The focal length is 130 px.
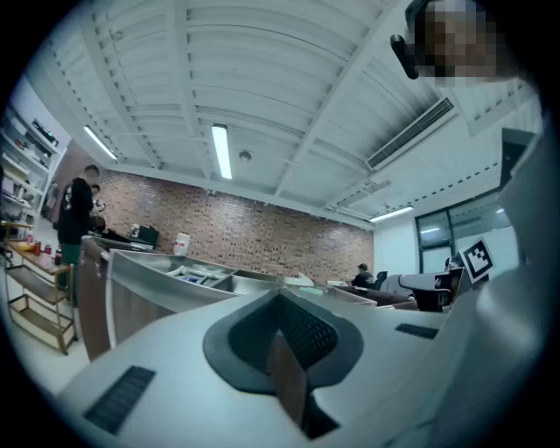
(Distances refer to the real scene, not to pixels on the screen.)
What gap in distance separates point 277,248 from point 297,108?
331.2 cm

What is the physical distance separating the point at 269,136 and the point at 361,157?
191.7 centimetres

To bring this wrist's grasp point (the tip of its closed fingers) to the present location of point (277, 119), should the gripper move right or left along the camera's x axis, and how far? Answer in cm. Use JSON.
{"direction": "left", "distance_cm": 10.8}

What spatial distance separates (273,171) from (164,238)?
3.68 meters

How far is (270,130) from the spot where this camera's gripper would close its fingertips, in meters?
2.67

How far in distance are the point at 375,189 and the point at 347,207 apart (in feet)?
4.62

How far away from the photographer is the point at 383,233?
427.5 cm

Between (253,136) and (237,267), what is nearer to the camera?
(253,136)

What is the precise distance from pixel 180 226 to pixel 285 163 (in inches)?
144.19

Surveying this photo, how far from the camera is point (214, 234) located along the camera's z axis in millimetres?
3578

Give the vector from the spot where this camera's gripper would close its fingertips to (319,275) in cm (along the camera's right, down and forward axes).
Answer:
(108.1, 158.7, 359.2)

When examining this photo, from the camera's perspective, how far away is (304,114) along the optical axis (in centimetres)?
172.2

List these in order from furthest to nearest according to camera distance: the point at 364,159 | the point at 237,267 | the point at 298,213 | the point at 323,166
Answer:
the point at 298,213
the point at 237,267
the point at 323,166
the point at 364,159

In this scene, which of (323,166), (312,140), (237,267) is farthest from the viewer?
(237,267)

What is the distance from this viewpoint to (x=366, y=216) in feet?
13.81

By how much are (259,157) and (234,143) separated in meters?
0.66

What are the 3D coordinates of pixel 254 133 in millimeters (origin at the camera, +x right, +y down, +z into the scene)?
(-572, -1700, 2219)

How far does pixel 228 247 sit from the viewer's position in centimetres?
355.0

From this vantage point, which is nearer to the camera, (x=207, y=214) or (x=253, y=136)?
(x=253, y=136)

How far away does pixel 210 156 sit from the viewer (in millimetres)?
2922

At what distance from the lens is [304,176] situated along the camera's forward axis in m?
3.31

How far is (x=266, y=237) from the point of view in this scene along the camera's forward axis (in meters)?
3.77

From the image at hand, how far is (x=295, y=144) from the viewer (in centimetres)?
239.7

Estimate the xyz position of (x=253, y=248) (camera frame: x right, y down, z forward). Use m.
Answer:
(-0.871, 0.776, 3.638)

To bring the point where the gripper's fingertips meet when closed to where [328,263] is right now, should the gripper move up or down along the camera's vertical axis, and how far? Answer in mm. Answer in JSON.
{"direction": "down", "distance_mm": 1277}

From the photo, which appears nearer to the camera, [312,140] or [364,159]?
[312,140]

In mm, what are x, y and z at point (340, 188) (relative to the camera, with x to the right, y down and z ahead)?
(1649, -942, 3544)
